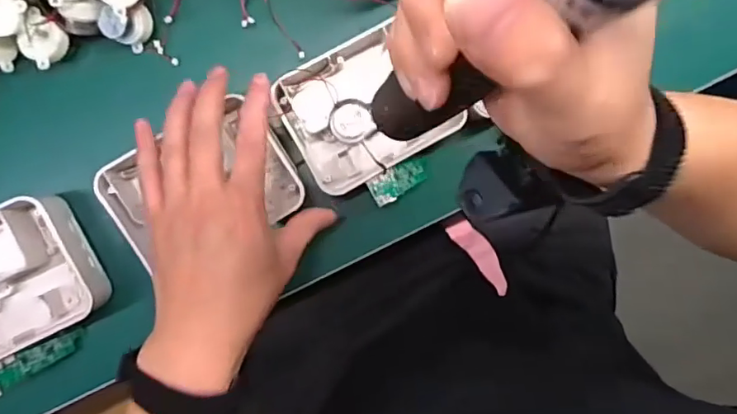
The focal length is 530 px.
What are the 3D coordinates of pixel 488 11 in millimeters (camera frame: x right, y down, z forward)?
(28, -46, 121)

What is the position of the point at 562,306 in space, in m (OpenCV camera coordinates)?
(0.178, 0.091, 0.482)

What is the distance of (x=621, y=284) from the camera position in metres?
0.611

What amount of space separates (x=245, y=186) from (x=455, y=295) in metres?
0.224

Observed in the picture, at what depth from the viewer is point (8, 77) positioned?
415 mm

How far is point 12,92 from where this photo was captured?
1.377 ft

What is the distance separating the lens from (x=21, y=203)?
39.5cm

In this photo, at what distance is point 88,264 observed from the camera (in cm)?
41.8

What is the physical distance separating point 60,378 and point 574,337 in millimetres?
451

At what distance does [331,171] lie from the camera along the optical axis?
0.428m

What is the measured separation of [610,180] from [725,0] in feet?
1.497

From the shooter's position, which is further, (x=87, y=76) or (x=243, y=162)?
(x=87, y=76)

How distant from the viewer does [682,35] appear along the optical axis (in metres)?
0.565

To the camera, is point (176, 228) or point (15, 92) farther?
point (15, 92)

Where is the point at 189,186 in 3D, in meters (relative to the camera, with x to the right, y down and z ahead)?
(-0.110, -0.013, 0.333)

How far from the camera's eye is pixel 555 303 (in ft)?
1.601

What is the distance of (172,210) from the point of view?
333 mm

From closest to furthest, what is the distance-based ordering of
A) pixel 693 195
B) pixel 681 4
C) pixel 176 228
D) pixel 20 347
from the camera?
1. pixel 693 195
2. pixel 176 228
3. pixel 20 347
4. pixel 681 4

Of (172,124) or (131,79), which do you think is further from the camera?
(131,79)

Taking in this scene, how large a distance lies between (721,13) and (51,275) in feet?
2.226

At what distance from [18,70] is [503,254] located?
495mm

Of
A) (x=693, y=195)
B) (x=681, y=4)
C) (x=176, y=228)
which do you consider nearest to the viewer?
(x=693, y=195)
